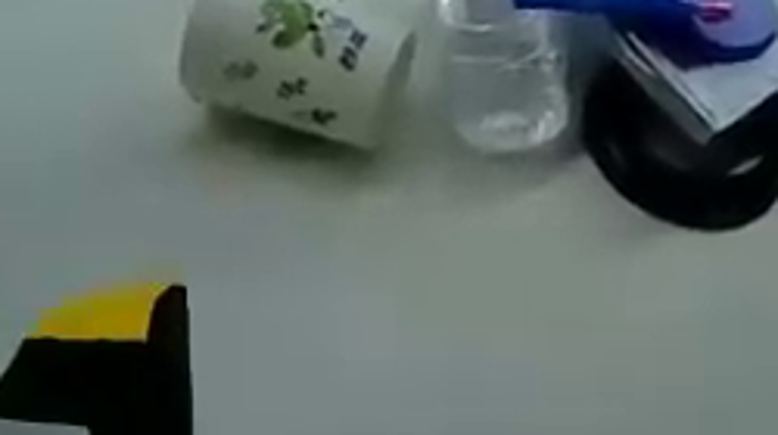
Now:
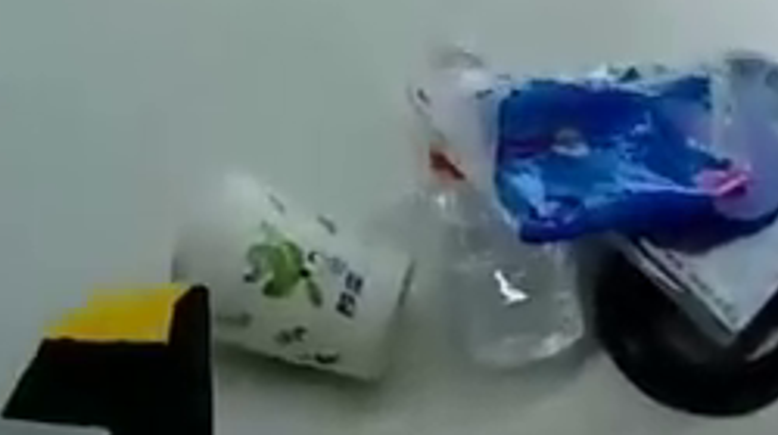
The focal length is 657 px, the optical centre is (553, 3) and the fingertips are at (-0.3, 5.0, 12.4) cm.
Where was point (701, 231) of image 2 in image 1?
[686, 47]
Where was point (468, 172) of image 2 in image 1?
out of view
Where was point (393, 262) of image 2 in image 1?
[395, 30]
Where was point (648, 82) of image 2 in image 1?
out of view
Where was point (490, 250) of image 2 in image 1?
[486, 25]
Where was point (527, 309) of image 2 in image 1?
[518, 82]
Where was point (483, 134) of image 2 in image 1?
out of view
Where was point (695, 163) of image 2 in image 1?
out of view
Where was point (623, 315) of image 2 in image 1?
[609, 121]
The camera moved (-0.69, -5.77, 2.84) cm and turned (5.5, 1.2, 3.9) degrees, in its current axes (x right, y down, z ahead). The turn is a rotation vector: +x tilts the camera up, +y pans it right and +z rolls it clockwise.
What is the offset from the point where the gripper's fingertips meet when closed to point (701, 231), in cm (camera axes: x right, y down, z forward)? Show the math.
In image 1: (686, 47)
Lens distortion: too large to triangulate
Depth by eye ≈ 28.3 cm
Right of the camera ≈ 6.8 cm
Down from the camera ≈ 10.5 cm
Offset = (right, down, depth) − fingertips = (6.8, 10.5, 28.3) − (-0.3, 5.0, 12.4) = (7.1, 5.5, 15.9) cm
Is that point where the fingertips would close? no
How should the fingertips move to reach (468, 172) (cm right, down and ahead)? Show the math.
In image 1: out of view, so can't triangulate
Depth by eye ≈ 23.9 cm
Right of the camera ≈ -3.2 cm
Down from the camera ≈ 6.4 cm
Offset = (right, down, depth) − fingertips = (-3.2, 6.4, 23.9) − (-0.3, 5.0, 12.4) = (-2.9, 1.4, 11.5) cm
Is that point where the fingertips would close? no
